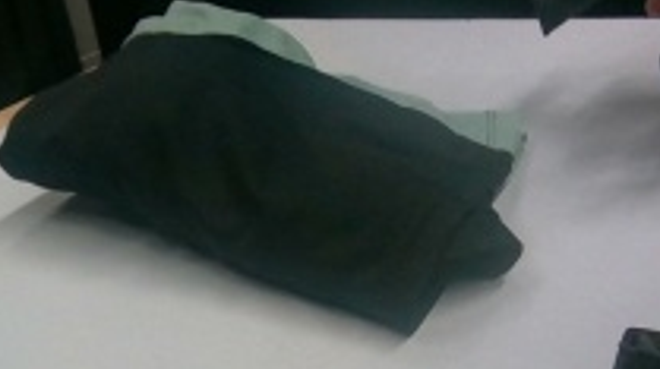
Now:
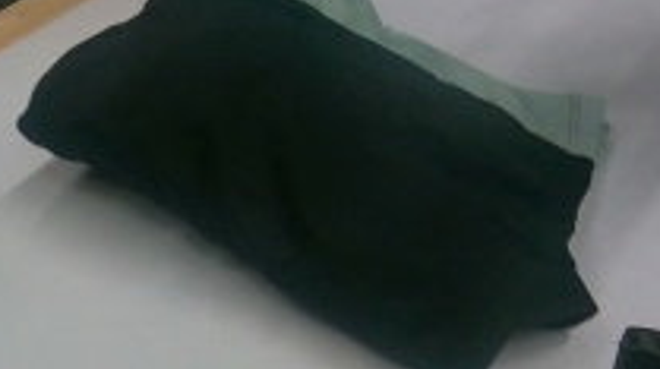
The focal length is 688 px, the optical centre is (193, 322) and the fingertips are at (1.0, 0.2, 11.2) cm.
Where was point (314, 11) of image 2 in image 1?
[254, 46]
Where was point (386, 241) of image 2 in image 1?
[323, 198]
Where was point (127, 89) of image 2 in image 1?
[91, 108]
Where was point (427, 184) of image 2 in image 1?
[358, 156]
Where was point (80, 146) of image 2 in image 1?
[51, 166]
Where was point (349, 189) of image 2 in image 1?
[288, 164]
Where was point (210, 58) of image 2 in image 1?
[162, 77]
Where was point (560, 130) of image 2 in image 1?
[480, 134]
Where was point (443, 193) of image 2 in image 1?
[373, 161]
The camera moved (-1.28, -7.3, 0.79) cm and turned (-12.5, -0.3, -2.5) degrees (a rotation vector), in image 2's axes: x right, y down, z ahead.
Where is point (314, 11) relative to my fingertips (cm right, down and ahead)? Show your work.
Match in image 1: (254, 46)
Lens distortion: small
With the camera's turn undone = (254, 46) rotated by (12.5, 0.3, 2.5) degrees = (282, -145)
Shift in y = -145 - 11 = -156 px
Pixels from centre = -145 - 322 = -467 px
Depth = (focal length · move down - pixels from centre · move ahead) / shift = (688 · (-7.3) - (-467) · 0.79) / (-156) = (-5022.4 - (-368.93)) / (-156) = -4653.47 / (-156) = 29.8 cm
Right of the camera = (x - centre x) · depth / focal length = (314 - 193) · 29.8 / 688 = 5.2 cm
Down from the camera = (y - centre y) · depth / focal length = (11 - 322) · 29.8 / 688 = -13.5 cm
Offset = (right, down, depth) - fingertips = (5.2, -13.5, 29.8) - (1.0, 0.2, 11.2) = (4.2, -13.7, 18.6) cm
Between the fingers? no
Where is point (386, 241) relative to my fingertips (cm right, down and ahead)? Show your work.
Match in image 1: (323, 198)
Lens distortion: small
With the camera's turn undone = (323, 198) rotated by (12.5, 0.3, 2.5) degrees = (345, 40)
Shift in y = 40 - 241 = -201 px
Pixels from centre = 40 - 322 = -282 px
Depth = (focal length · move down - pixels from centre · move ahead) / shift = (688 · (-7.3) - (-282) · 0.79) / (-201) = (-5022.4 - (-222.78)) / (-201) = -4799.62 / (-201) = 23.9 cm
Right of the camera = (x - centre x) · depth / focal length = (386 - 193) · 23.9 / 688 = 6.7 cm
Down from the camera = (y - centre y) · depth / focal length = (241 - 322) · 23.9 / 688 = -2.8 cm
Offset = (right, down, depth) - fingertips = (6.7, -2.8, 23.9) - (1.0, 0.2, 11.2) = (5.7, -3.0, 12.7) cm
Between the fingers? no
